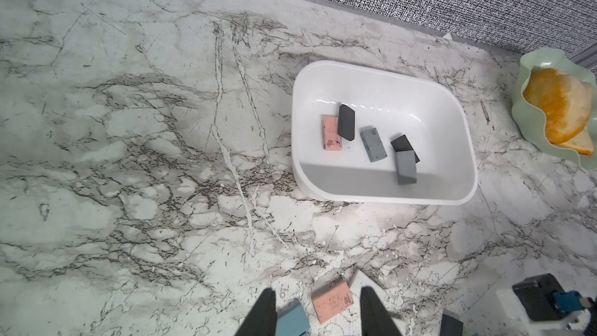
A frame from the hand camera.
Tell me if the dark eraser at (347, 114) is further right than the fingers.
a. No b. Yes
b.
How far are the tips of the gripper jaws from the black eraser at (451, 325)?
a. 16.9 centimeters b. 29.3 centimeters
b.
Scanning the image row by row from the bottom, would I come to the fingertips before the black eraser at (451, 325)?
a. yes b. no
b.
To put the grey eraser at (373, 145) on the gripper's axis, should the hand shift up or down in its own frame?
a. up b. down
b.
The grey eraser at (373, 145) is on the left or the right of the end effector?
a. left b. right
b.
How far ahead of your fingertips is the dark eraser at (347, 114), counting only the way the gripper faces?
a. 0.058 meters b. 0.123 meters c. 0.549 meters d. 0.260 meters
d.
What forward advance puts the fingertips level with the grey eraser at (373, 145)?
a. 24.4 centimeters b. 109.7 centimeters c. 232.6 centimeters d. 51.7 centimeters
a.
